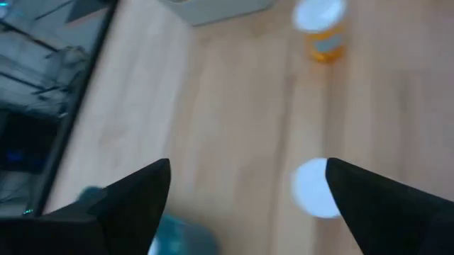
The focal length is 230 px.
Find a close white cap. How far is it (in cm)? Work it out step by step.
Pixel: (313, 195)
Edges: (306, 163), (319, 217)
Span in pixels = √((319 − 306)² + (217 − 163)²) = 56 px
Actual span ≈ 4.2 cm
Distance = focal length × actual span / span in pixels = 230 × 4.2 / 56 = 17.2 cm
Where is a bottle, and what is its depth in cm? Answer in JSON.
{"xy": [319, 14], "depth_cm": 22.7}
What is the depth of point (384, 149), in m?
0.221
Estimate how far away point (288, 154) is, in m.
0.265
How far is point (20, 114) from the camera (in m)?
2.066
